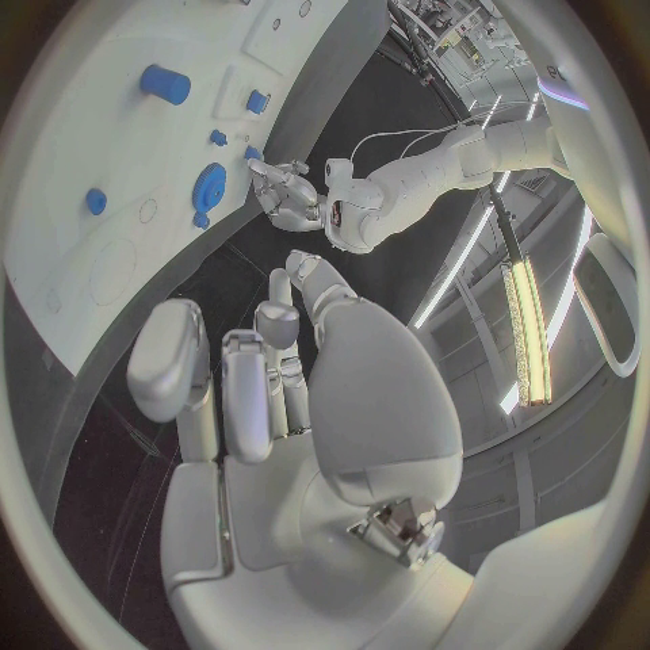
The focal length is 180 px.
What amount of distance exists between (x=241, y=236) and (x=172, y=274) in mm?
837

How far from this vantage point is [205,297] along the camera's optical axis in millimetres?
800

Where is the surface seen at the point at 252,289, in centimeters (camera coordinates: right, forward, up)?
(-37.0, 97.6, 15.7)

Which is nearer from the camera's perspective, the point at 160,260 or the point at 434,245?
the point at 160,260

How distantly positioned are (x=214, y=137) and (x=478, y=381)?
10.110 ft

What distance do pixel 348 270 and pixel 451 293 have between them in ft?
9.078

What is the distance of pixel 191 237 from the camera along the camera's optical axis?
24.2cm

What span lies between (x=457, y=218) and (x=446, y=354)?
1918 millimetres

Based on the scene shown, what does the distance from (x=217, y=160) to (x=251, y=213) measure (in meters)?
0.286

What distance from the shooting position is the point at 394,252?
1.092 meters

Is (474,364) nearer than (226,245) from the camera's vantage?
No

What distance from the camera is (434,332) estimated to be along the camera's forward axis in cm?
281.4

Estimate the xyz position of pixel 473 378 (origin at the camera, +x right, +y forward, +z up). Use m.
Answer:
(2.210, 2.013, -0.624)

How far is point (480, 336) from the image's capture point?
1874 millimetres

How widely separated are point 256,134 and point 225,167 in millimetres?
76

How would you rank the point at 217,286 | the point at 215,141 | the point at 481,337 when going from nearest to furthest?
the point at 215,141
the point at 217,286
the point at 481,337

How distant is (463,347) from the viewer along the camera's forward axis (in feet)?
7.320

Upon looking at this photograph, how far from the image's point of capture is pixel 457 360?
88.67 inches

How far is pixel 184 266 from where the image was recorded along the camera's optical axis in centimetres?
27.2

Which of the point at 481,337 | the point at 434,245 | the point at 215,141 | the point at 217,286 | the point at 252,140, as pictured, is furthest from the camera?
the point at 481,337

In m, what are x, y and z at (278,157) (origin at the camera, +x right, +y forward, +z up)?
(-0.103, 0.386, 0.340)

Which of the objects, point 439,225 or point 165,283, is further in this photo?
point 439,225

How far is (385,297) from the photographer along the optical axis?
120.8 cm
